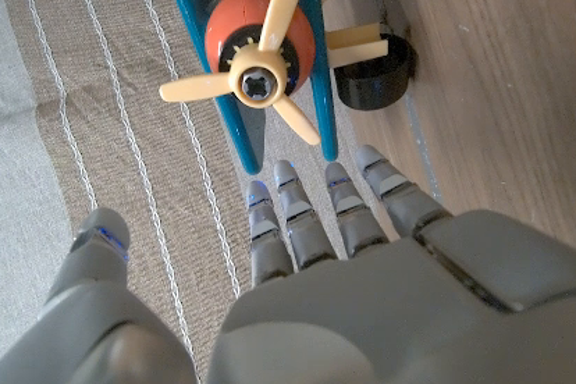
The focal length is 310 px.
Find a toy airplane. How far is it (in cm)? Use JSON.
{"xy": [249, 3], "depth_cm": 18.9}
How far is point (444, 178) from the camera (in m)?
0.24
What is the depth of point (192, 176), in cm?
54.5
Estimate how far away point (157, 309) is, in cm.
53.9
